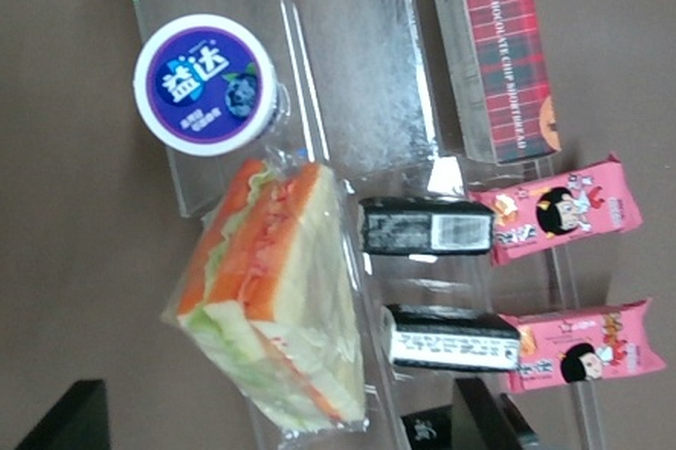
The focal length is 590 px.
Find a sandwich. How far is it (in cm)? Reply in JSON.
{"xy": [266, 292], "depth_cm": 21.1}
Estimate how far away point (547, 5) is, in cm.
46.4
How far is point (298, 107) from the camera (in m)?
0.32
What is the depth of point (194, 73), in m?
0.23
